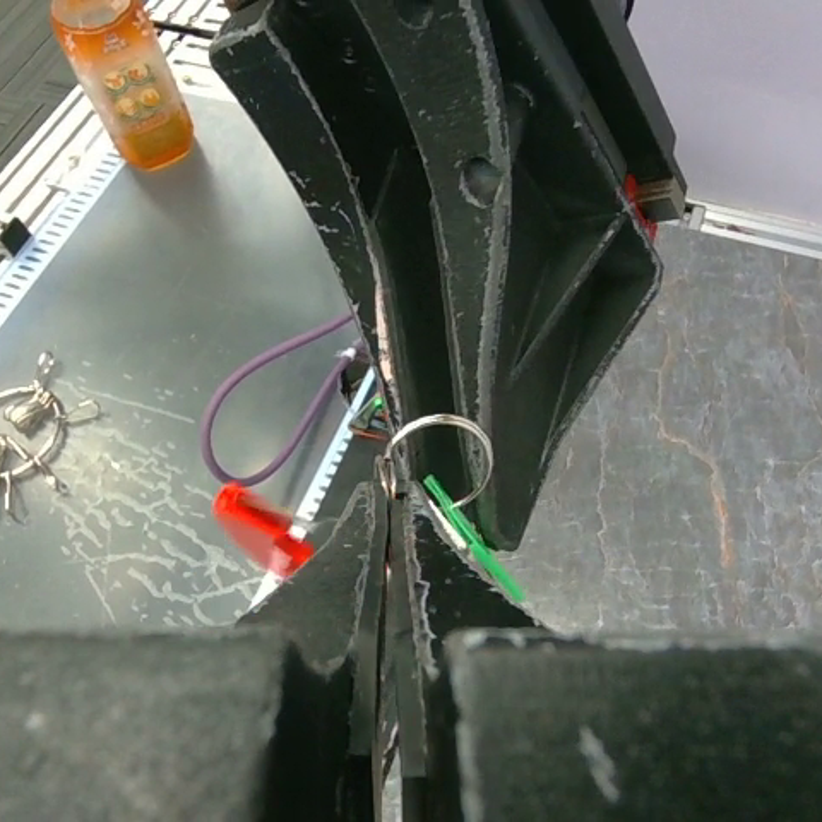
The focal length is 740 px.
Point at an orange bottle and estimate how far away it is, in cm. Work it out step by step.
Location: (96, 50)
Opposite edges: (88, 93), (163, 55)
Span in pixels = √((163 - 88)² + (93 - 55)²) = 84 px
Real span ≈ 7.4 cm
Distance = focal length × real span / span in pixels = 740 × 7.4 / 84 = 65.2 cm
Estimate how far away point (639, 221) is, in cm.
17.2
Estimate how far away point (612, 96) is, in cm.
15.9
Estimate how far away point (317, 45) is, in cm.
14.7
